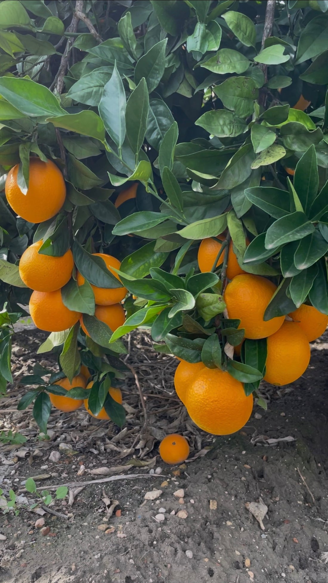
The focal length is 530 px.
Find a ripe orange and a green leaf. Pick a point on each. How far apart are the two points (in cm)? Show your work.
Ripe orange: pixel (218, 402), depth ≈ 60.0 cm
Green leaf: pixel (113, 108), depth ≈ 57.9 cm
Gap in the image plane ≈ 34.5 cm
Depth gap = 60.0 - 57.9 = 2.1 cm
Straight-line distance = √(gap in the image plane² + depth gap²) = √(34.5² + 2.1²) = 34.6 cm
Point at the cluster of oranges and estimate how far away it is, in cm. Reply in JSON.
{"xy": [57, 271], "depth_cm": 72.8}
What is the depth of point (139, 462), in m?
1.056
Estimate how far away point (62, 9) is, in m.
0.855
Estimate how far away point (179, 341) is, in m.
0.595
